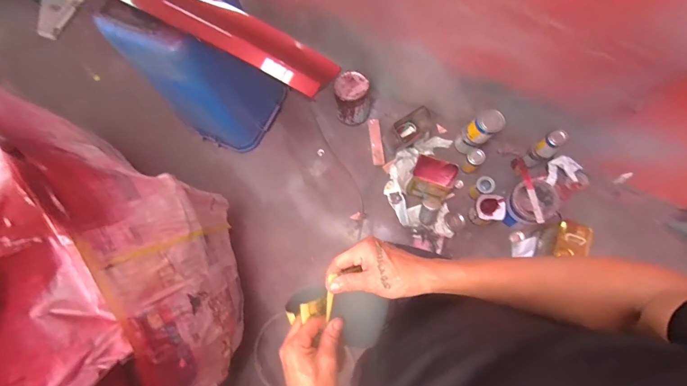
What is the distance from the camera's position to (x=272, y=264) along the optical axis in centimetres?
138.2

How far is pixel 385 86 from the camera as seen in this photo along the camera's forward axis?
4.924ft

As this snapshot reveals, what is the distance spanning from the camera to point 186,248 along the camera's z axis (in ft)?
2.87

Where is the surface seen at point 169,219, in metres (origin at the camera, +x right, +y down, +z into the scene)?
(-0.478, 0.073, 0.878)

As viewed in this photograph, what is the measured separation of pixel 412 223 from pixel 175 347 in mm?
996

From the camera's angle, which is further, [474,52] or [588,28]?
[474,52]

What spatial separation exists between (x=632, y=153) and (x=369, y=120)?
3.372ft

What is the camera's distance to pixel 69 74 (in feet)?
5.25

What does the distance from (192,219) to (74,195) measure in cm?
28.5

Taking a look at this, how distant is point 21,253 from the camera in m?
0.60

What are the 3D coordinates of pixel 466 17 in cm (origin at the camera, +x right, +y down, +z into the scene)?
(42.2, -60.3, 109.9)

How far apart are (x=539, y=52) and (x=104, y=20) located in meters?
1.39

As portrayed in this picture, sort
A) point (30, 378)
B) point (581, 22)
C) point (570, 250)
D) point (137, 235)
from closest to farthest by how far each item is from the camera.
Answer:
point (30, 378) < point (137, 235) < point (581, 22) < point (570, 250)

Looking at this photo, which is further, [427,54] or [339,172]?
[339,172]

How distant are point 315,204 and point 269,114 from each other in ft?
1.58

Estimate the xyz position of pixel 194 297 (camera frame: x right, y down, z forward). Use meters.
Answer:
(-0.389, 0.273, 0.836)

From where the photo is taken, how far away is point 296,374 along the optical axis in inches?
15.66

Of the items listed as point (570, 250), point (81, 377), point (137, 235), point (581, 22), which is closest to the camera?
point (81, 377)

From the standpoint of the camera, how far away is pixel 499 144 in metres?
1.48

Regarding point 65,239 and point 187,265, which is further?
point 187,265

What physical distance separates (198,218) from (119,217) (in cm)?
22.5

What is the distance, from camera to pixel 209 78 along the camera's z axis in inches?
43.01

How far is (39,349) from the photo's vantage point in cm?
59.0
